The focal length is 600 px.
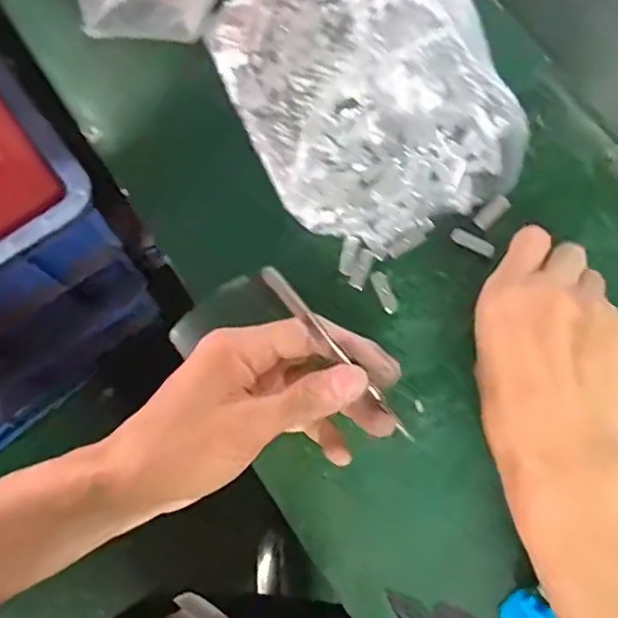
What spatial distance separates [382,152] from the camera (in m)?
0.40

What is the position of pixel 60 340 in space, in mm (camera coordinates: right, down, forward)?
(-302, 42, 741)

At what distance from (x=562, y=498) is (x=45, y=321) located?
2.004 ft

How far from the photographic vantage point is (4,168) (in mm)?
655

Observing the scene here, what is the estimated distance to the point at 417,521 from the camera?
0.33m

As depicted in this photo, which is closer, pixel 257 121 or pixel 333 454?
pixel 333 454

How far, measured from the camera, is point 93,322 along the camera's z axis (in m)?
0.76

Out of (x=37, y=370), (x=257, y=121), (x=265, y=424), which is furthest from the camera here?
(x=37, y=370)

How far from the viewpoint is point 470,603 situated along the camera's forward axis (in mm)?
316

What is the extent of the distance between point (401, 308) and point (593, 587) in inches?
7.67

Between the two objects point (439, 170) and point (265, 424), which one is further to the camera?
point (439, 170)

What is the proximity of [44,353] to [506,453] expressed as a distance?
2.067 feet

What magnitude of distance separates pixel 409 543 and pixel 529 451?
116 millimetres

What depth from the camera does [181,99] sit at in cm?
45.8

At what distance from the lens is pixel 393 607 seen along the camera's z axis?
12.63 inches

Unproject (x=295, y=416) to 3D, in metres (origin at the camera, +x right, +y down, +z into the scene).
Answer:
(-0.006, 0.051, 0.276)

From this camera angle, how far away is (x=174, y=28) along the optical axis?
0.40m

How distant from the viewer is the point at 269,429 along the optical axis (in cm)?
27.3

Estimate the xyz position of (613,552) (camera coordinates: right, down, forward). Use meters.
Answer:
(0.118, 0.095, 0.220)

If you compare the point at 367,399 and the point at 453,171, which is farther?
the point at 453,171

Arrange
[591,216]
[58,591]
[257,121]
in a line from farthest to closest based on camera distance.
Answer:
[58,591]
[257,121]
[591,216]

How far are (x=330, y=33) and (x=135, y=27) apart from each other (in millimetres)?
120

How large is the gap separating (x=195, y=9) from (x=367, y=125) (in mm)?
140
